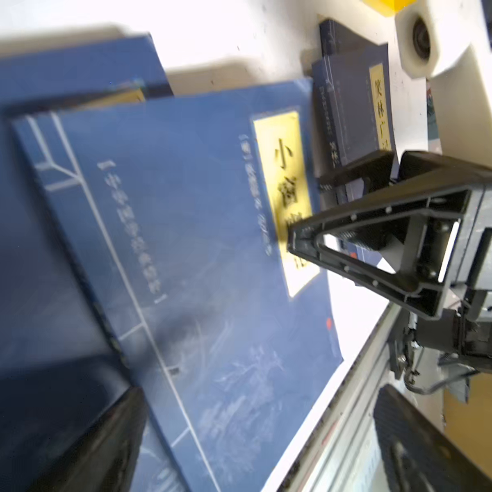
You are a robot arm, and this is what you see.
Operator: If the robot pushed the yellow label seen at 278,134 sideways toward the book seen at 177,183, would it push to the right or left, as seen by the camera?
Robot: left
Operator: With a barrier placed midway between the yellow label seen at 278,134 and the book seen at 177,183, which side of it in the image, right or left, would the arm reach to grab the yellow label seen at 278,134?
Robot: right
